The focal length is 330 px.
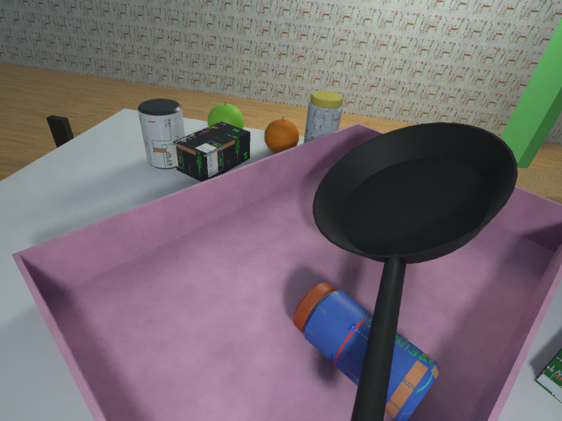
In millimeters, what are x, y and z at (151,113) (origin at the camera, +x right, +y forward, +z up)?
(-217, 564, 163)

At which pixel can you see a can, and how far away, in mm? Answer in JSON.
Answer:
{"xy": [160, 131], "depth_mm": 581}

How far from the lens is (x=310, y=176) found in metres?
0.65

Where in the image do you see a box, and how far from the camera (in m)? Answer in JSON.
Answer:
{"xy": [212, 150], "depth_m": 0.579}

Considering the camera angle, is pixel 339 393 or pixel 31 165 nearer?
pixel 339 393

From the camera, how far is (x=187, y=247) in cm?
46.2

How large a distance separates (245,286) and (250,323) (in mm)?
53

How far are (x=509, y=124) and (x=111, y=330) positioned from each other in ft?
6.32

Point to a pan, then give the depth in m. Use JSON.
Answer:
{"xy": [408, 215], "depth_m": 0.430}

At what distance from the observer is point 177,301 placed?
0.39 m

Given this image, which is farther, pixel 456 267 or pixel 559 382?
pixel 456 267

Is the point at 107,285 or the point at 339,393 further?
the point at 107,285

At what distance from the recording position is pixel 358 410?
0.23m

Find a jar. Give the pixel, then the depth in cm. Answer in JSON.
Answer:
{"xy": [347, 344], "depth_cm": 30.2}

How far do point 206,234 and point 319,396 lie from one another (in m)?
0.27

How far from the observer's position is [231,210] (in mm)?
531

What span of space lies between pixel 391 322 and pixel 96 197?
0.49 meters

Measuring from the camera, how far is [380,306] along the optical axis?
0.988ft

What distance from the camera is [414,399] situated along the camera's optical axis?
268 millimetres

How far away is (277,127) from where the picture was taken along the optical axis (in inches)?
26.54

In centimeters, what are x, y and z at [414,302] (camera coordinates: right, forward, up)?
(16.7, 41.5, -11.5)
